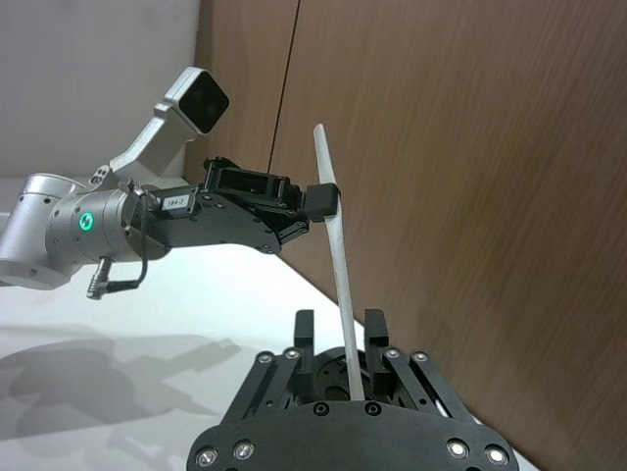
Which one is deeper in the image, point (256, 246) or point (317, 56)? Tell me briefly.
Of point (317, 56) and point (256, 246), the one sitting further away is point (317, 56).
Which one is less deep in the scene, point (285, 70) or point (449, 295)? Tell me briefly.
Between point (285, 70) and point (449, 295), the lens is nearest to point (449, 295).
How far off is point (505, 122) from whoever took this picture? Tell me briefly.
In this image, the depth of point (505, 122) is roughly 390 millimetres.
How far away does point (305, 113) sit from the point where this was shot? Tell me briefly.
The camera is separated from point (305, 113) by 617 millimetres.
